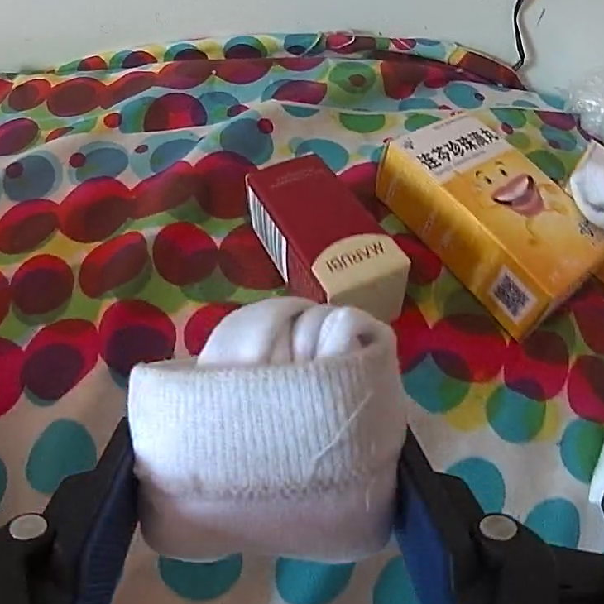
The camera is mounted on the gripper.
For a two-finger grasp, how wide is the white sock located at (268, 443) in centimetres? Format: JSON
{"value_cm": 5.4}

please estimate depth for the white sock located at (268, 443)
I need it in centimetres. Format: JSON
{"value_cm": 8.6}

